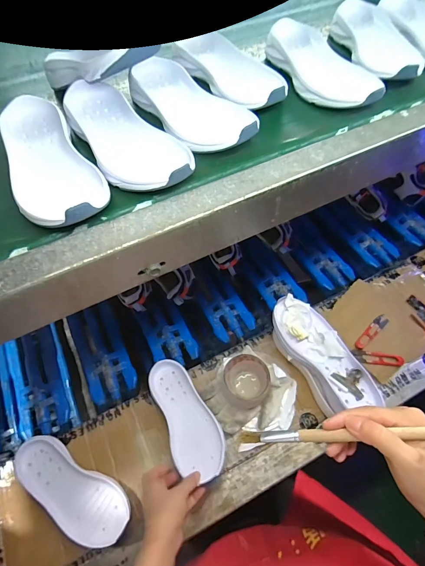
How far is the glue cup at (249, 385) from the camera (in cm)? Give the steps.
Edge pixels: (246, 353), (246, 409)
Real size ≈ 10.2 cm
Apparent size = 409 - 353 = 56 px
Focal length ≈ 320 px
Distance from the camera = focal length · real size / apparent size = 320 · 10.2 / 56 = 58.3 cm
